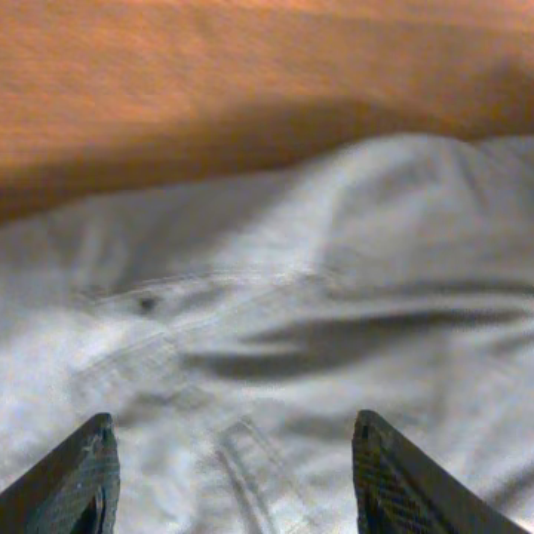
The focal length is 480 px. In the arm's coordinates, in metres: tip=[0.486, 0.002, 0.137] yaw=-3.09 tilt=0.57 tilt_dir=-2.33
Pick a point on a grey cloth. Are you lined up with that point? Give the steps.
Grey cloth: pixel (404, 279)
Where the gripper would land: (119, 330)
Offset right in the picture: about 0.178 m
Offset up in the picture: about 0.014 m
Picture right, in the arm's axes = (cos(yaw), sin(yaw)) = (cos(-3.09), sin(-3.09)) = (-0.999, -0.052)
Picture up, in the arm's axes = (-sin(yaw), cos(yaw)) = (0.052, -0.999)
Move = offset right * picture right + offset up * picture up = 0.178 * (-0.999, -0.052) + 0.014 * (0.052, -0.999) = (-0.177, -0.023) m
Target = tip + move = (0.486, 0.002) + (-0.177, -0.023) = (0.309, -0.021) m
Length of the move = sqrt((-0.177)^2 + (-0.023)^2) = 0.178 m
Lined up (within 0.02 m)? 0.178 >= 0.02, so no
